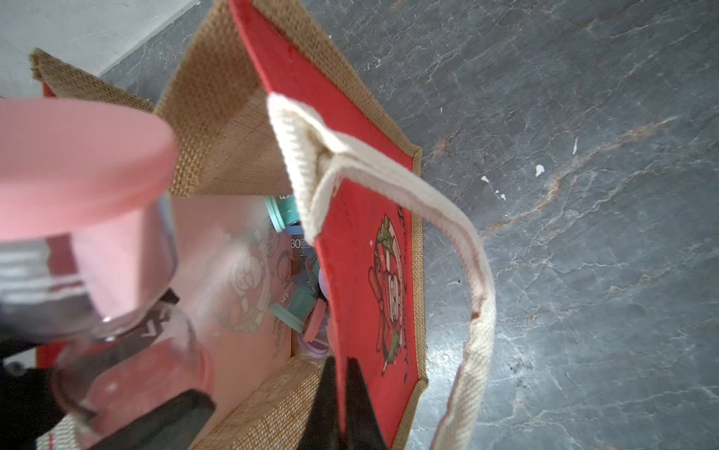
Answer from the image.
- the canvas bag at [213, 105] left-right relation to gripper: left
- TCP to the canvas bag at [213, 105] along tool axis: 0.04 metres
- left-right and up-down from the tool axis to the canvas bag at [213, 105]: left by 0.05 metres / up by 0.08 metres
